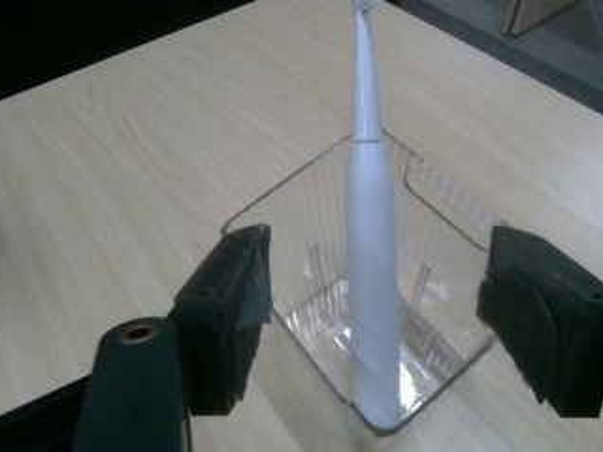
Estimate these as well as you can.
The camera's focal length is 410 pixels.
- closer one (the surface at (53, 145), the surface at (134, 285)): The surface at (134, 285)
- closest to lens, the surface at (8, 242) or the surface at (411, 78): The surface at (8, 242)
- sensor-to-surface at (21, 185) distance: 363 mm
- the surface at (132, 289) depth estimate: 293 mm
- depth at the surface at (87, 42): 534 mm
